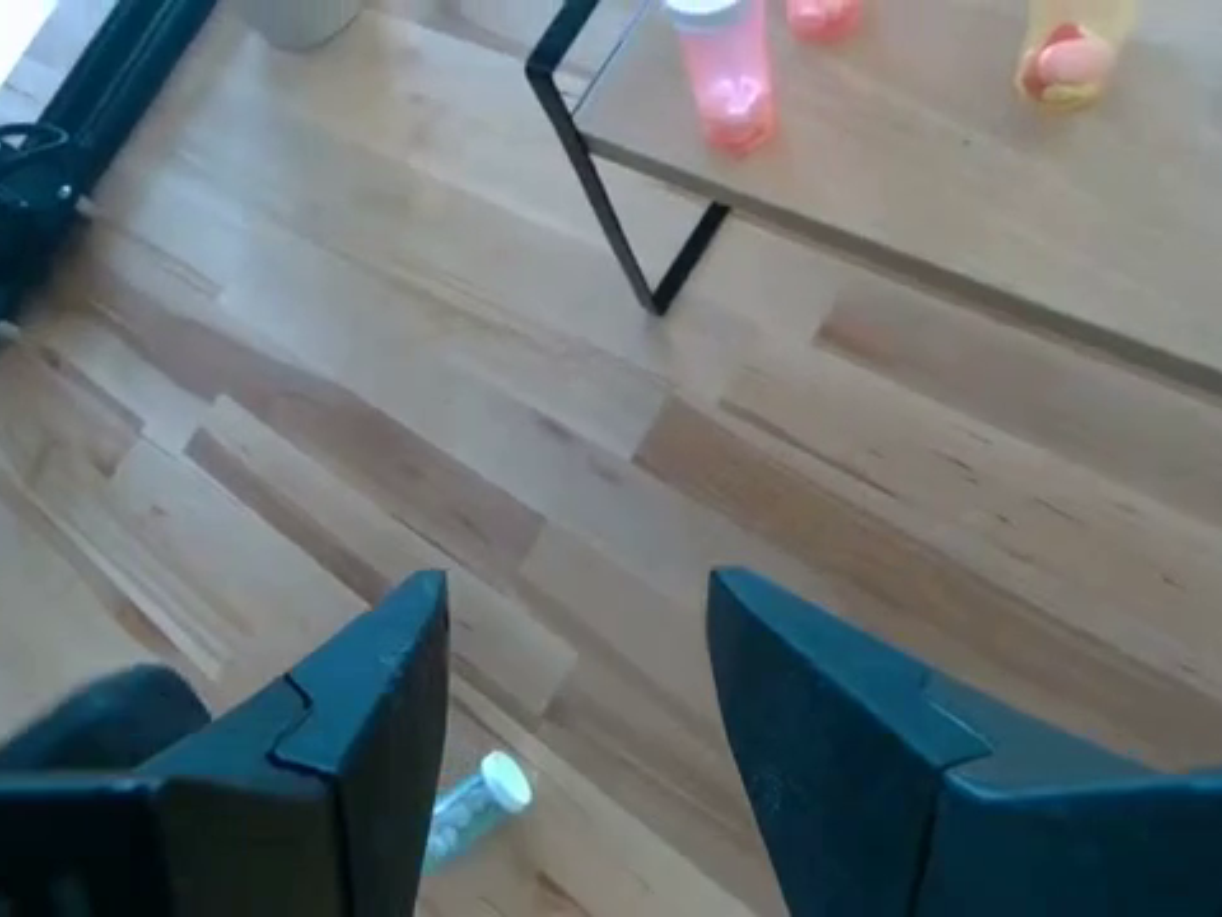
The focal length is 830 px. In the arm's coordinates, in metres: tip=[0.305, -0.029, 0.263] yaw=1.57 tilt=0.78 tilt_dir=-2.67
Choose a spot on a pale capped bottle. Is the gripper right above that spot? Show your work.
Pale capped bottle: pixel (477, 796)
Where the gripper would land: (804, 688)
Gap right in the image ≈ -0.146 m
Gap up in the image ≈ -0.047 m
Image right, in the arm's axes = (cos(yaw), sin(yaw)) = (cos(1.57), sin(1.57)) = (0.001, 1.000)
Image up, in the arm's axes = (-sin(yaw), cos(yaw)) = (-1.000, 0.001)
Move = gap right × image right + gap up × image up = -0.146 × (0.001, 1.000) + (-0.047) × (-1.000, 0.001) = (0.047, -0.146) m
New position = tip + move = (0.305, -0.029) + (0.047, -0.146) = (0.352, -0.175) m
Length of the move = √(0.047² + (-0.146)²) = 0.153 m
Lined up (within 0.02 m)? 0.153 ≥ 0.02, so no
